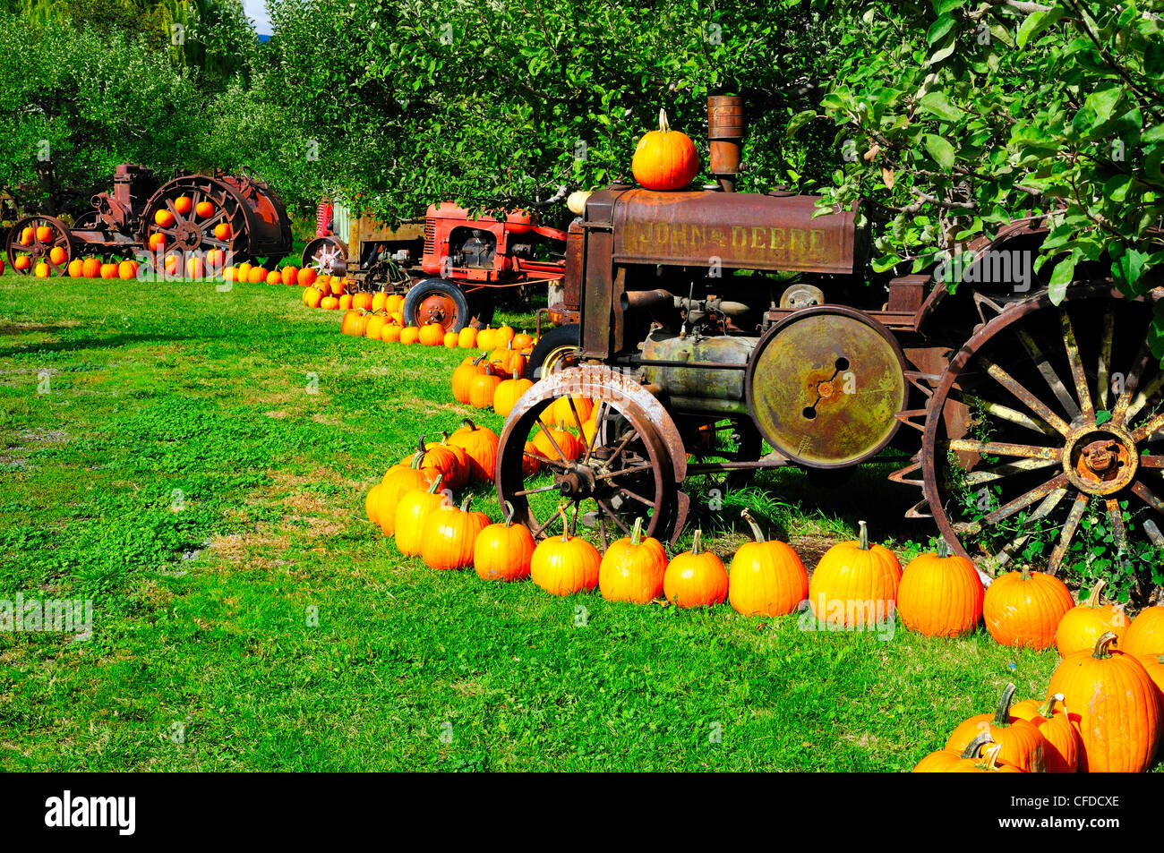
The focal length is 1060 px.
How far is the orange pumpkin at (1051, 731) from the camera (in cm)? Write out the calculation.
Endpoints: (1034, 699), (1061, 771)
Real span ≈ 30.5 cm
Span in pixels = √((1061 − 1034)² + (771 − 699)²) = 77 px
Depth = focal length × real span / span in pixels = 1060 × 30.5 / 77 = 419.9 cm
